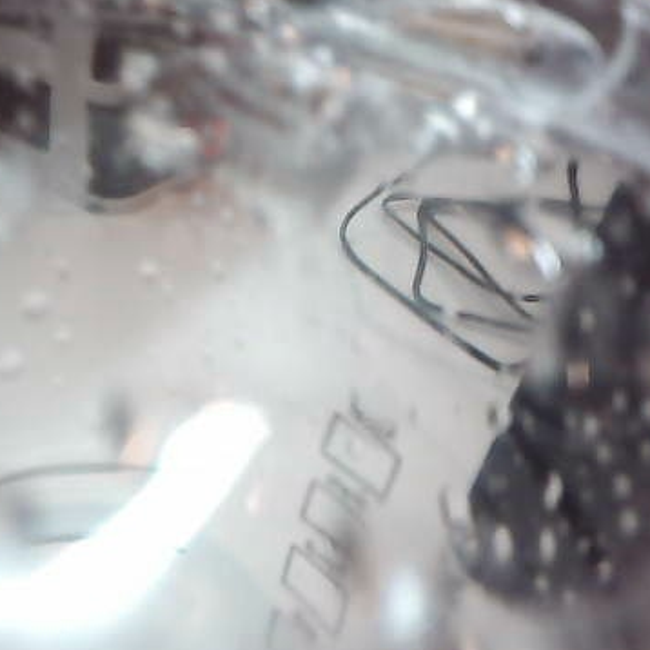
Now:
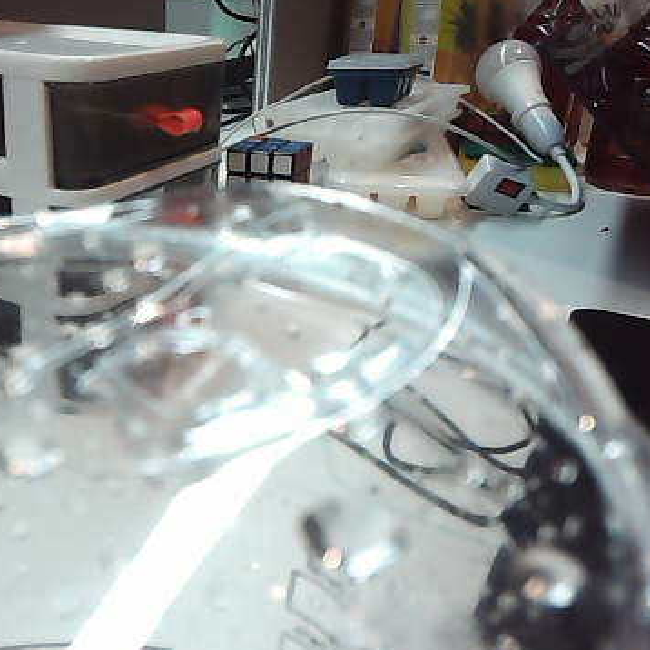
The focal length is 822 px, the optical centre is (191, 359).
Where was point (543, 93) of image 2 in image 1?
out of view
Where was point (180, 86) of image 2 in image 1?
out of view
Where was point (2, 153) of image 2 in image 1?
out of view
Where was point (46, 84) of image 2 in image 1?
out of view
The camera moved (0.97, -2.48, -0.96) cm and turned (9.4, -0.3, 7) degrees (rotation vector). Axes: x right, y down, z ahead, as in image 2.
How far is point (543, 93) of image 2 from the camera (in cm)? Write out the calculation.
In image 1: out of view, so can't triangulate
Depth by eye: about 81.3 cm
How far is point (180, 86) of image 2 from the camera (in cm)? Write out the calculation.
In image 1: out of view, so can't triangulate
Depth by eye: about 38.3 cm
